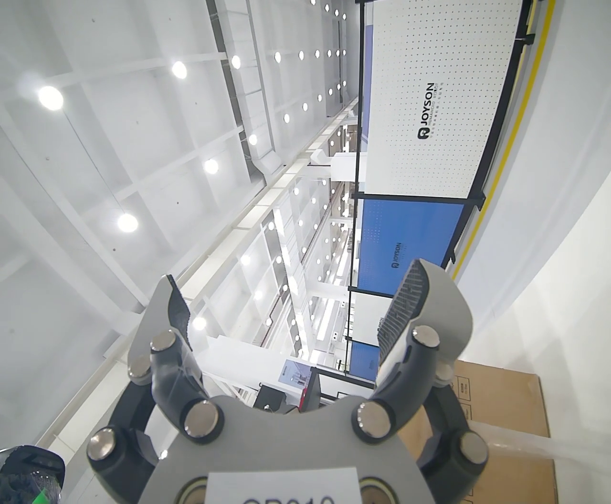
Please tell me the depth of the point at (455, 149) as seen from the camera. Answer: Looks like 1.95 meters.
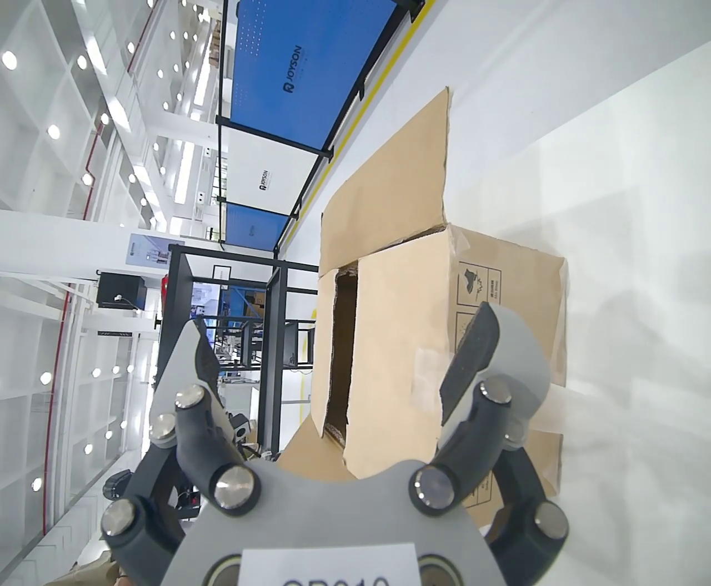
Please tell me the depth of the point at (542, 313) as seen from the camera. Answer: Looks like 0.24 meters.
